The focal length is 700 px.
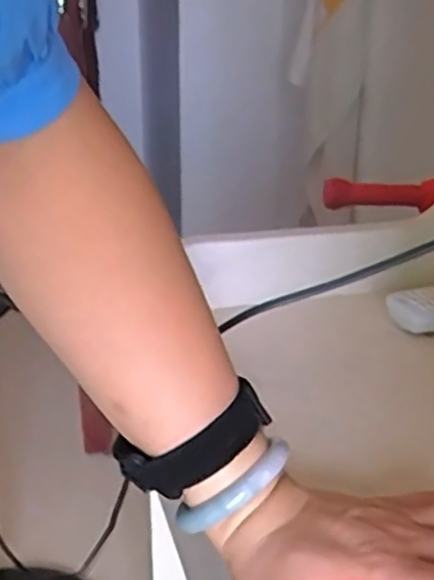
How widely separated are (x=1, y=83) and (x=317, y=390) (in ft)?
1.02

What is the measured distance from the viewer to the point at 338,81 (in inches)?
50.77

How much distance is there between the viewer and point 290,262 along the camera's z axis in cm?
61.8

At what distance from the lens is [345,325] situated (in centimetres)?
57.9

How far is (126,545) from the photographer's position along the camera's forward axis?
1.28 meters

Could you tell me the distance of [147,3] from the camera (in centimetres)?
170.2

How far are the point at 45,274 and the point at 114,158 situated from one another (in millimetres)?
58

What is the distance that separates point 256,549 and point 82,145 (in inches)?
7.60

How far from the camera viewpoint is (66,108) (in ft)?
0.97

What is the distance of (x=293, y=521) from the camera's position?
1.056ft

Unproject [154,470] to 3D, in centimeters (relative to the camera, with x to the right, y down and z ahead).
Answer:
(-3.0, 8.8, 33.9)

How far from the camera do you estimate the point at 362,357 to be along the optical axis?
0.54m

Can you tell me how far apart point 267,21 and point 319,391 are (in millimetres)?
1104

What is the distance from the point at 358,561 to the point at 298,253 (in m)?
0.35

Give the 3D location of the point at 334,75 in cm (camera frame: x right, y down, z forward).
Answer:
(21.7, -38.7, 128.7)

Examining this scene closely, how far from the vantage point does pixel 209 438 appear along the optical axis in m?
0.33

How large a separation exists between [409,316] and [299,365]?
0.351 feet

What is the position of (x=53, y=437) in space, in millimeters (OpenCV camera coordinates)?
(-334, 309, 1488)
